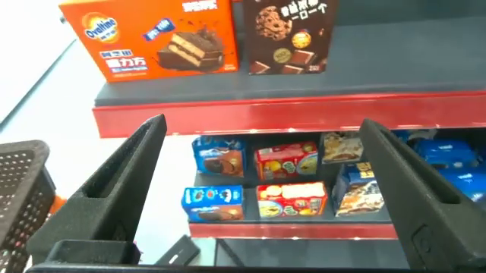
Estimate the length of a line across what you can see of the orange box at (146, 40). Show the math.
Physical span ≈ 16.4 cm
Edges: (81, 40), (235, 40)
Span in the image = 235 - 81 = 154 px
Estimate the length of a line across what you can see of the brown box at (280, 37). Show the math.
Physical span ≈ 8.2 cm
Edges: (245, 37), (330, 37)
Span in the image = 330 - 245 = 85 px
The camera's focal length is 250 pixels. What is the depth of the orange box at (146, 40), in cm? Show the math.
Depth = focal length × physical span / span in the image = 250 × 16.4 / 154 = 26.6 cm
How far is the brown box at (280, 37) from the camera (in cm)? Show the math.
Depth = focal length × physical span / span in the image = 250 × 8.2 / 85 = 24.1 cm
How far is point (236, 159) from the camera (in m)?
0.59
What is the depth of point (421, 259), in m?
0.08
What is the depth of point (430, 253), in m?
0.08
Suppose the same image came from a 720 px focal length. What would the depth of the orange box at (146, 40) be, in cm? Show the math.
Depth = focal length × physical span / span in the image = 720 × 16.4 / 154 = 76.7 cm
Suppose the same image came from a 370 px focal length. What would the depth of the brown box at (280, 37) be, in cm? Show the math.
Depth = focal length × physical span / span in the image = 370 × 8.2 / 85 = 35.7 cm
